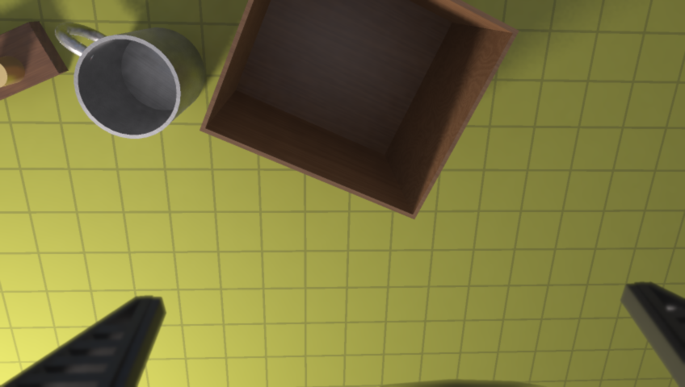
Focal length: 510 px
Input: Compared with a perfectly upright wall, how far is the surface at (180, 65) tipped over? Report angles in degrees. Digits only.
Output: 0
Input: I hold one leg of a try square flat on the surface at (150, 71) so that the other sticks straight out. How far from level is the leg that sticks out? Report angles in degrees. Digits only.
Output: 90
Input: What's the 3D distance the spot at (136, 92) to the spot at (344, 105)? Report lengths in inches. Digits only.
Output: 8.1
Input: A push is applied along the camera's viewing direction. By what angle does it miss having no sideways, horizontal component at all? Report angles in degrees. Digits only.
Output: 21
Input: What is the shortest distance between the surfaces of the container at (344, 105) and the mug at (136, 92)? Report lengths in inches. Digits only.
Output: 1.1
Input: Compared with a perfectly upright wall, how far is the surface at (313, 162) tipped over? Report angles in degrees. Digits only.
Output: 0
